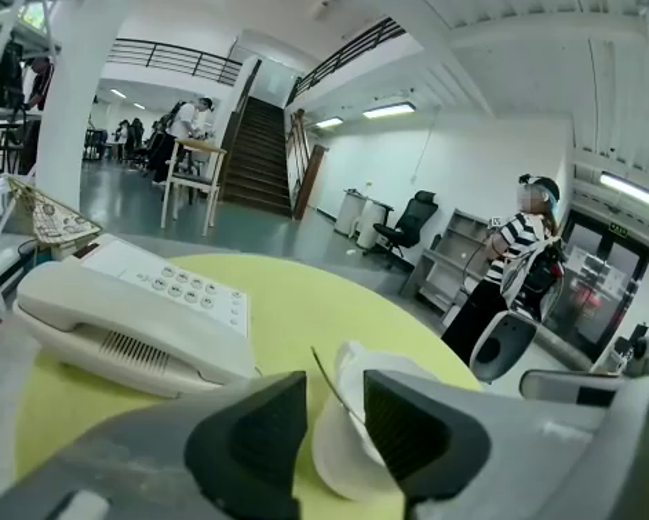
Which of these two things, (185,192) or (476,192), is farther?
(185,192)

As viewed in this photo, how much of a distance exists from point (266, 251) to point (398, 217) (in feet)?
7.059

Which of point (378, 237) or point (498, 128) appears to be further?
point (378, 237)

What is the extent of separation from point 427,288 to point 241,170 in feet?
11.146

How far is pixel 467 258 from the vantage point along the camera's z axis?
2.066 metres

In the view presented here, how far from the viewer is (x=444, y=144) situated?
2.406 meters

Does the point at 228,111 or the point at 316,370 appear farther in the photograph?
the point at 228,111

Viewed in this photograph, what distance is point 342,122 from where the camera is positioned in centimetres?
392.6

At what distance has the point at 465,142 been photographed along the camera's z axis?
85.14 inches

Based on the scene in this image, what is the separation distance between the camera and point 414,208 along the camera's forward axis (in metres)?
2.618

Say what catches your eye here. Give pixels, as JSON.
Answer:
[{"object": "spoon handle", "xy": [339, 397]}, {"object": "cup", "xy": [339, 451]}]

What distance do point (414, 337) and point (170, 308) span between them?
381 mm

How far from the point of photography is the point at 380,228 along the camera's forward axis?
257.7 centimetres

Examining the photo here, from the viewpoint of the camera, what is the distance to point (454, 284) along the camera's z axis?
2.209 metres

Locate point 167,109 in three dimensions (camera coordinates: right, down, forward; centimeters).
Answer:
(-423.9, -406.0, 415.7)

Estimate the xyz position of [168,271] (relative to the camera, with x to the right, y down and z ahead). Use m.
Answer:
(-0.180, 0.012, 0.209)

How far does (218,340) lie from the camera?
0.473 feet

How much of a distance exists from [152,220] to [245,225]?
0.916 m
